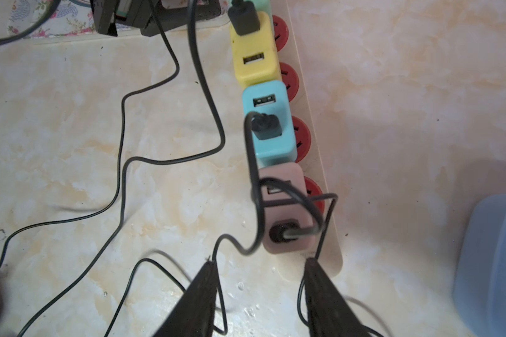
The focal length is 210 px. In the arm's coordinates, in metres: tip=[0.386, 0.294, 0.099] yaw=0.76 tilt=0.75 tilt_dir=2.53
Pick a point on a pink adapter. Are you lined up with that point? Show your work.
Pink adapter: pixel (285, 210)
Where the gripper would land if lowered vertically: (275, 252)
Error right in the picture ≈ 0.011 m
Error up in the picture ≈ 0.026 m
Picture right, in the arm's axes = (cos(yaw), sin(yaw)) = (cos(0.76), sin(0.76)) = (0.725, 0.689)
Picture up, in the arm's axes = (-sin(yaw), cos(yaw)) = (-0.689, 0.725)
Move = error right × picture right + error up × picture up = 0.011 × (0.725, 0.689) + 0.026 × (-0.689, 0.725) = (-0.010, 0.026) m
Target = tip + move = (0.386, 0.294) + (-0.010, 0.026) = (0.376, 0.320) m
Distance to move = √((-0.010)² + 0.026²) = 0.028 m
Lined up (within 0.02 m)? 0.028 ≥ 0.02, so no
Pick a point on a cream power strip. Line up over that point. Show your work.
Cream power strip: pixel (332, 258)
Where the gripper would land if lowered vertically: (275, 252)
Error right in the picture ≈ 0.039 m
Error up in the picture ≈ -0.003 m
Picture right, in the arm's axes = (cos(yaw), sin(yaw)) = (cos(0.76), sin(0.76)) = (0.725, 0.689)
Picture up, in the arm's axes = (-sin(yaw), cos(yaw)) = (-0.689, 0.725)
Move = error right × picture right + error up × picture up = 0.039 × (0.725, 0.689) + (-0.003) × (-0.689, 0.725) = (0.030, 0.025) m
Target = tip + move = (0.386, 0.294) + (0.030, 0.025) = (0.416, 0.319) m
Distance to move = √(0.030² + 0.025²) = 0.039 m
Lined up already (within 0.02 m)? 0.039 ≥ 0.02, so no
